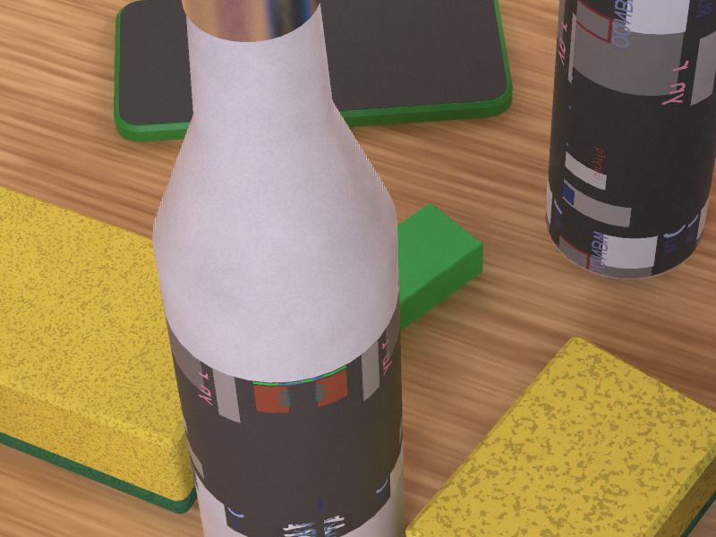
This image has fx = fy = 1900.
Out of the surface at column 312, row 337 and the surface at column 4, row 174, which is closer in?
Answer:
surface at column 312, row 337
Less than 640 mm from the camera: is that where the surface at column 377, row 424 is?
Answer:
Yep
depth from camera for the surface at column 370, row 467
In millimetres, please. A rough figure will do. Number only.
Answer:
507
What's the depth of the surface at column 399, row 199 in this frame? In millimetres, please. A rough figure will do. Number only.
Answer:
655
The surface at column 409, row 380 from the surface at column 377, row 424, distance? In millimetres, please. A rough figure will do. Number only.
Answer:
109
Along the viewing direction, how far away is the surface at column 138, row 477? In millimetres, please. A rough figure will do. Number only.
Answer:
568
